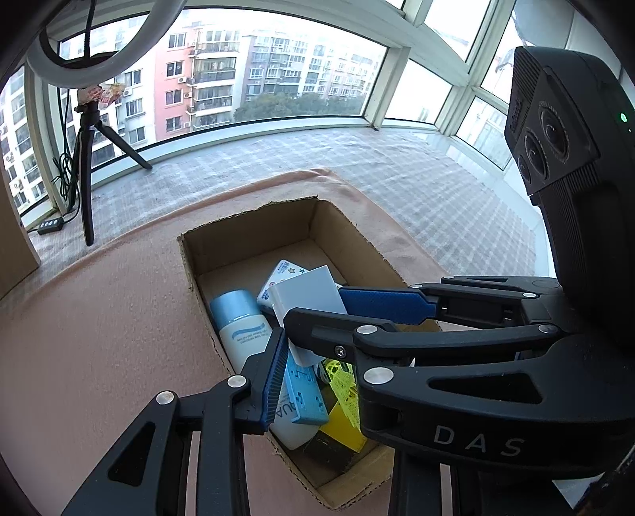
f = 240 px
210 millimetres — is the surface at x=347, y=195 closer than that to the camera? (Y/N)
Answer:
N
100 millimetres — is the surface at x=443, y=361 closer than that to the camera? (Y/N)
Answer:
Y
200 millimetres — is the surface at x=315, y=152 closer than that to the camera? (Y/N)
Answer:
N
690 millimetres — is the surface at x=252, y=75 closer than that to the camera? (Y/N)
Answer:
Y
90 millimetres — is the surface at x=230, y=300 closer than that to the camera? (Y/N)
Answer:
N
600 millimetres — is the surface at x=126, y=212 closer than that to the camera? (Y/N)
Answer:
Y
